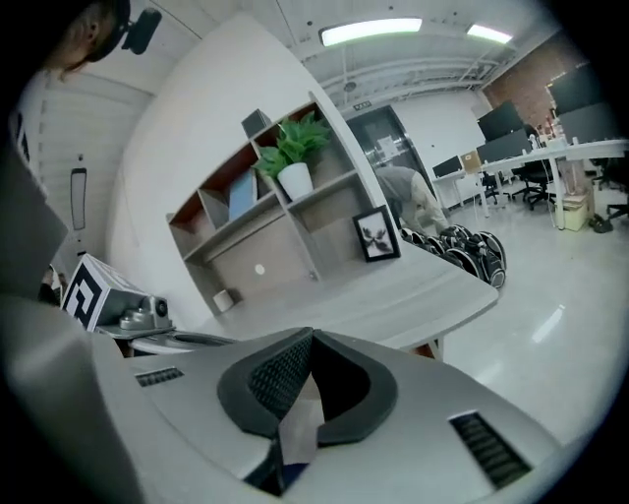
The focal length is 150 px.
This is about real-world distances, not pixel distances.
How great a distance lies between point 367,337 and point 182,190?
1.087 metres

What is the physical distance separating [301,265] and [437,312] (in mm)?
530

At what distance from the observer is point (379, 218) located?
396 mm

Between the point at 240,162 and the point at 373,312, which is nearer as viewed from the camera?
the point at 373,312

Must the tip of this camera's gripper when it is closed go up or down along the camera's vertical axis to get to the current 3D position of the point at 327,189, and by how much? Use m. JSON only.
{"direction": "up", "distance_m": 0.249}

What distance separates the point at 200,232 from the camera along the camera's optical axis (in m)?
0.695

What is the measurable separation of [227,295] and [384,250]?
756 mm

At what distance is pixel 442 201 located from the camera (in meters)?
2.498

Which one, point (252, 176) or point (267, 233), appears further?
point (267, 233)

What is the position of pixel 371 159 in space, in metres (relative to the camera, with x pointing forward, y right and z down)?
(2.720, 1.205, -1.915)

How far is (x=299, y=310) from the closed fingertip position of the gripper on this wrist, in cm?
28.9

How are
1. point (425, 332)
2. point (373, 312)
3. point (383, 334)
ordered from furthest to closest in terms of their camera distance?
point (373, 312), point (383, 334), point (425, 332)

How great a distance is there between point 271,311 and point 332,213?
1.357 ft

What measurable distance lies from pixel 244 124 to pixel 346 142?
0.392 m

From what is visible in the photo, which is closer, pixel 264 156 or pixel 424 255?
pixel 424 255

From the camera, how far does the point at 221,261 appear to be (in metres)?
0.719

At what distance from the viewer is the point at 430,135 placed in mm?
2180

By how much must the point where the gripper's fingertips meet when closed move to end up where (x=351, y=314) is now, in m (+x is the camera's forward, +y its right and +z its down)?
(0.159, 0.077, 0.067)

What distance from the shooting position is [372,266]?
16.52 inches

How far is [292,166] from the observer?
1.335ft

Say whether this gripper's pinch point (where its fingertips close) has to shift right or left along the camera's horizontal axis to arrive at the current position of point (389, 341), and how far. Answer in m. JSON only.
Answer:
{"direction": "right", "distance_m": 0.108}

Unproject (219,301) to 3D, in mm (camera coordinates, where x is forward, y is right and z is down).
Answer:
(663, -484, 257)

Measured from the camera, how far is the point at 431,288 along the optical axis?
0.696 ft

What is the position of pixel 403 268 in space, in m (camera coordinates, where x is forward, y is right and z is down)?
(0.323, 0.212, 0.041)

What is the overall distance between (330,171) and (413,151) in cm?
332.0

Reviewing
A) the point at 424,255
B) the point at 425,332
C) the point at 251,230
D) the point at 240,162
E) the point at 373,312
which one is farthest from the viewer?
the point at 251,230

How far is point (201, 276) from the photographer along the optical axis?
671 mm
